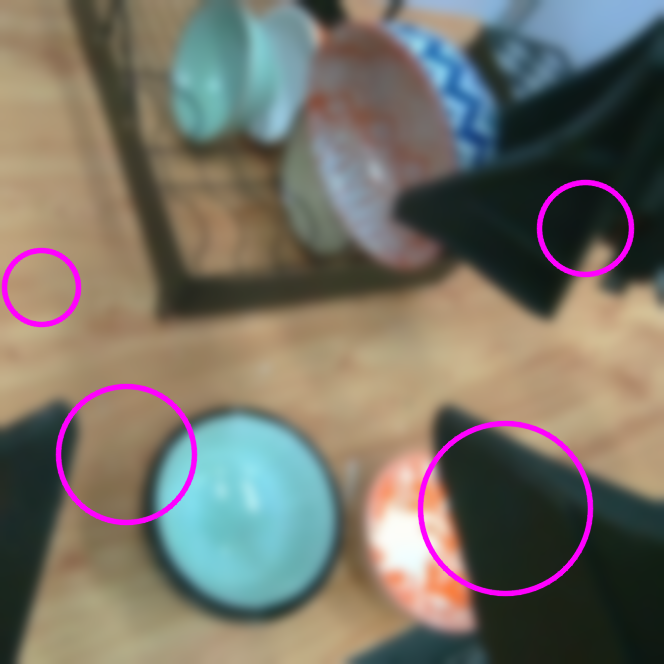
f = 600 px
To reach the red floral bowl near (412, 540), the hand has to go right.
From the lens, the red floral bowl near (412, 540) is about 43.5 centimeters away.
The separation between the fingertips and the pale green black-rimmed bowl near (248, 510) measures 24.2 centimeters.
